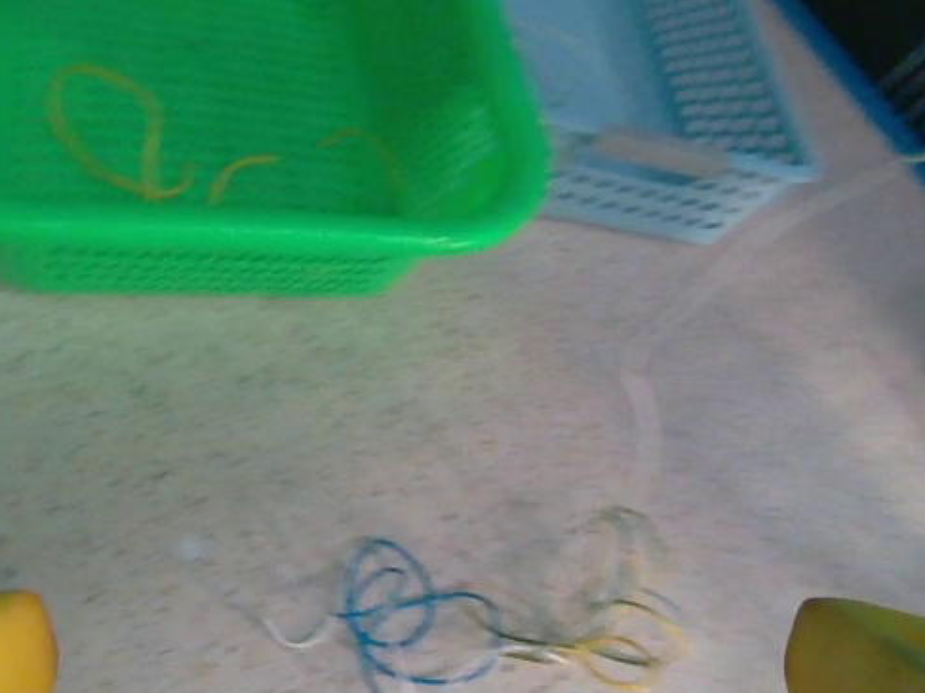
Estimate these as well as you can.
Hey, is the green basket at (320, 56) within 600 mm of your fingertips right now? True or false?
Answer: True.
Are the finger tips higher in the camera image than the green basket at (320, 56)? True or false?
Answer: False.
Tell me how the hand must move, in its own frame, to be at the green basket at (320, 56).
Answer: Left 60 mm, up 37 mm, forward 404 mm.
